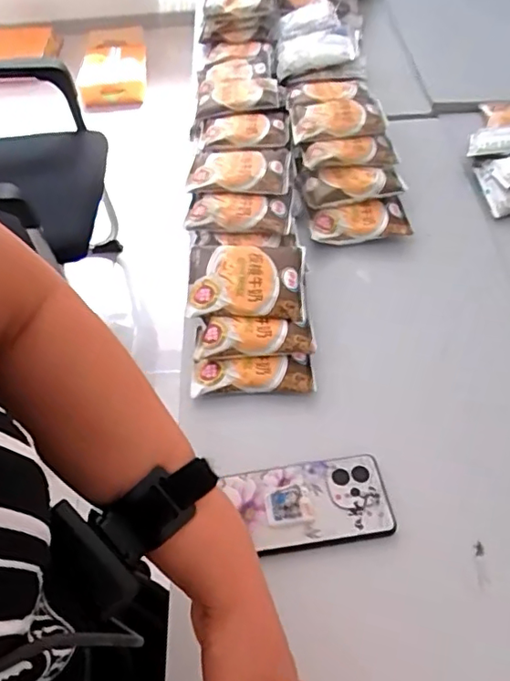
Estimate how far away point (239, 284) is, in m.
0.618
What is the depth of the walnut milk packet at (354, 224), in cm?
73.4
